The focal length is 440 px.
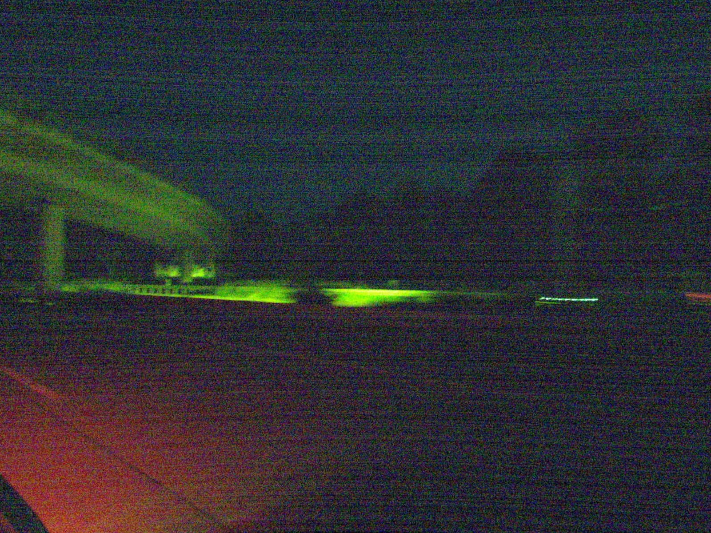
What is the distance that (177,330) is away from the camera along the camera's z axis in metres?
11.4

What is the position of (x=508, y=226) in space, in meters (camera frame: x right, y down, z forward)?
(20.83, -5.27, 60.63)

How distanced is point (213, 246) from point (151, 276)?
1551 cm

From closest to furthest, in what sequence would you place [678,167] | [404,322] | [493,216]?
[404,322], [493,216], [678,167]

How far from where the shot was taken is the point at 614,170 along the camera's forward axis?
45.8 m

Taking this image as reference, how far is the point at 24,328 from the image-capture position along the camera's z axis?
39.1 feet

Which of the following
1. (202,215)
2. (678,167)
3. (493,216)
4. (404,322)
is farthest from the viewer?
(678,167)

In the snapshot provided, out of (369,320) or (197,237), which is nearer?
(369,320)

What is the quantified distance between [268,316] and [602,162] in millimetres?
45548

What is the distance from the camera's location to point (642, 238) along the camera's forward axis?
3947 cm

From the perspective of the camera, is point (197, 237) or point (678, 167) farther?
point (678, 167)

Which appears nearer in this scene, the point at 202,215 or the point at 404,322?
the point at 404,322

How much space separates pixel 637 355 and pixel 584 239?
142ft

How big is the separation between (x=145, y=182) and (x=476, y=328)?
73.9 feet

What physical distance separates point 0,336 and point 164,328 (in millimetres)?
3612

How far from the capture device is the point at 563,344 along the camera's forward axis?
597 centimetres

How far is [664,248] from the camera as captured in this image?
35355 millimetres

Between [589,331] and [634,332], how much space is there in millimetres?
519

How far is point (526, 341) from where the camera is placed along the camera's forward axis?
21.2ft

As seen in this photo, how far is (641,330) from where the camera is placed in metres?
5.38

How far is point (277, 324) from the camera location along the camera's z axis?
10.6m

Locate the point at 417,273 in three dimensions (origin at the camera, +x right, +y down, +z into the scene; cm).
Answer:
(949, 101, 6817)

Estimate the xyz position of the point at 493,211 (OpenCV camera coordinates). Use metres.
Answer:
(19.31, -7.51, 62.15)
